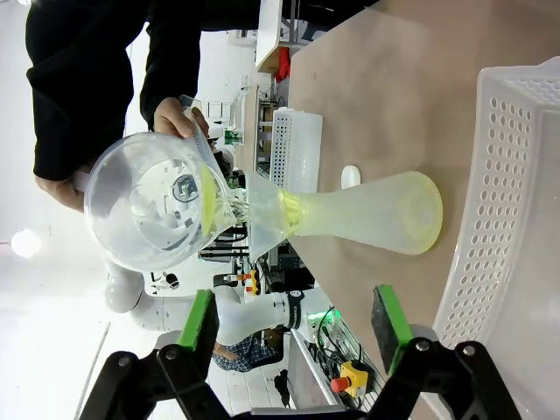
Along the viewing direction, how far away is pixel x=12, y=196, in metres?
It's about 3.504 metres away.
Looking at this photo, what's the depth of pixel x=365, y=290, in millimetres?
About 526 millimetres from the camera.
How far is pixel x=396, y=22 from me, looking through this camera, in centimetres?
Pixel x=396, y=22 sits about 39.5 centimetres away.
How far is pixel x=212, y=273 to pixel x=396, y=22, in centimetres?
Somewhere around 426.4 centimetres.
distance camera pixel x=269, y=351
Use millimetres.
Its depth is about 2651 millimetres.
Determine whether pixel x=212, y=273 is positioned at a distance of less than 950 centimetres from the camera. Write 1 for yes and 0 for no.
1
